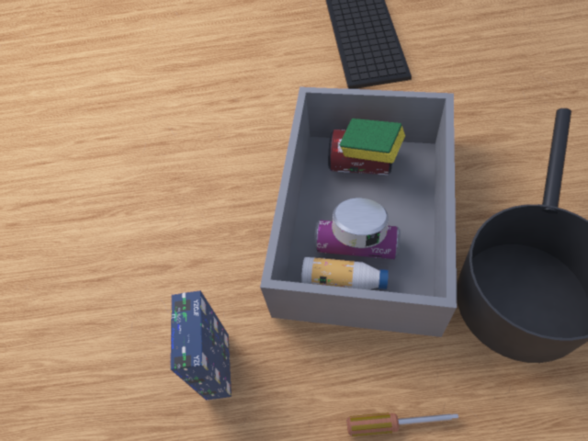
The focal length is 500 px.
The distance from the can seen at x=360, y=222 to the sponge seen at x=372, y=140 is 148mm.
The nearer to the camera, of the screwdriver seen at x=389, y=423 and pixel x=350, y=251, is the screwdriver seen at x=389, y=423.
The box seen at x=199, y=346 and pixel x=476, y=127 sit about 662mm from each other.
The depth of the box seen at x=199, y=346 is 594mm.
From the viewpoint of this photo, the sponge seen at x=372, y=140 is 808mm away.
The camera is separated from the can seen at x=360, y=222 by 750mm.
